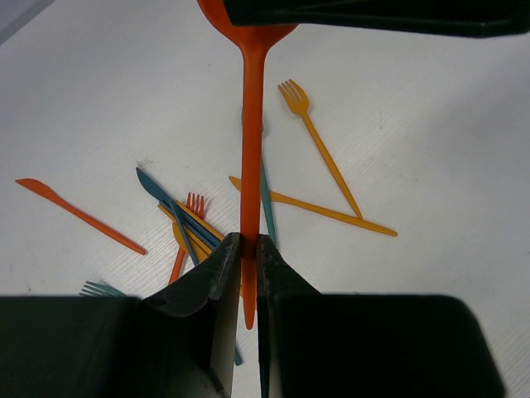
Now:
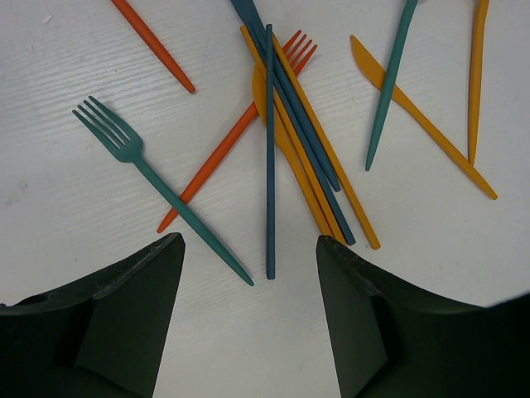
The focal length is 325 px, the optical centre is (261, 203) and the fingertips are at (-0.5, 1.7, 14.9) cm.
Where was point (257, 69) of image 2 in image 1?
[175, 224]
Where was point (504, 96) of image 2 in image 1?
[360, 161]
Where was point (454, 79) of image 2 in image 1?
[313, 168]
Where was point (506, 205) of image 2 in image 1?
[410, 236]
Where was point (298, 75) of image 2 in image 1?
[204, 215]
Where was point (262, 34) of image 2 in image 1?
[171, 203]
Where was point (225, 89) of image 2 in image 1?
[163, 243]
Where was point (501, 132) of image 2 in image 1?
[373, 185]
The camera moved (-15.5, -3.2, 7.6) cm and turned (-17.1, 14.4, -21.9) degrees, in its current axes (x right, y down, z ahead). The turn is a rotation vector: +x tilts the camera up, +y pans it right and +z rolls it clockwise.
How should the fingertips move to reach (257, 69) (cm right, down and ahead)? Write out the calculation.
Same point in image 1: (175, 224)
Lens distortion: small
With the camera's turn undone = (175, 224) rotated by (17.1, -14.4, 21.9) degrees = (93, 67)
Disparity in x = 93 - 257 = -164 px
Pixels from centre = 93 - 261 = -168 px
Depth = (focal length * move right - pixels from centre * move ahead) / disparity = (325 * (-15.5) - (-168) * 7.6) / (-164) = (-5037.5 - (-1276.8)) / (-164) = -3760.7 / (-164) = 22.9 cm
Right of the camera ≈ -0.3 cm
Down from the camera ≈ -9.6 cm
From the fingertips = (right, down, depth) - fingertips = (-0.3, -9.6, 22.9) - (-0.5, 1.7, 14.9) = (0.2, -11.3, 8.0) cm
Would the fingertips close on that exact spot? no
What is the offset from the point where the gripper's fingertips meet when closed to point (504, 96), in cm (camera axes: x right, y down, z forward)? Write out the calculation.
Same point in image 1: (360, 161)
Lens distortion: small
With the camera's turn undone = (360, 161) rotated by (17.1, -14.4, 21.9) degrees = (308, 89)
Disparity in x = 308 - 504 = -196 px
Pixels from centre = 308 - 261 = 47 px
Depth = (focal length * move right - pixels from centre * move ahead) / disparity = (325 * (-15.5) - 47 * 7.6) / (-196) = (-5037.5 - 357.2) / (-196) = -5394.7 / (-196) = 27.5 cm
Right of the camera ≈ 20.9 cm
Down from the camera ≈ -9.3 cm
From the fingertips = (right, down, depth) - fingertips = (20.9, -9.3, 27.5) - (-0.5, 1.7, 14.9) = (21.4, -11.0, 12.6) cm
Would the fingertips close on that exact spot? no
